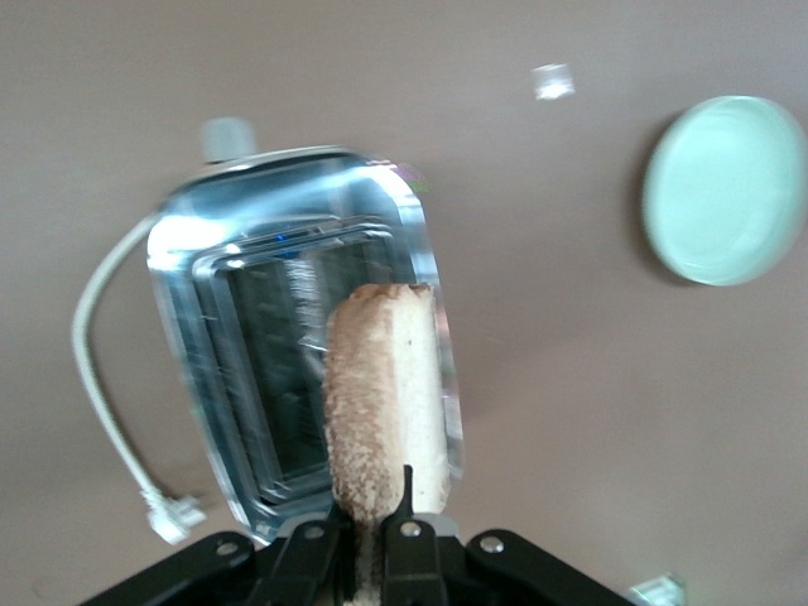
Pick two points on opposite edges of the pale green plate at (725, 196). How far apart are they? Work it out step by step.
Real span ≈ 20.2 cm
Edge pixels: (725, 97), (725, 284)
Span in the image = 284 - 97 = 187 px
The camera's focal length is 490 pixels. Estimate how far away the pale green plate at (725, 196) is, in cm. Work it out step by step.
Depth = focal length × real span / span in the image = 490 × 20.2 / 187 = 52.9 cm
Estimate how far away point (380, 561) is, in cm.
12.5
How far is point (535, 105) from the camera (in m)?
0.483
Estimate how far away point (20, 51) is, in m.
0.377
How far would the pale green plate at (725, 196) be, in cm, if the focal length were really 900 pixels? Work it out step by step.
Depth = focal length × real span / span in the image = 900 × 20.2 / 187 = 97.2 cm
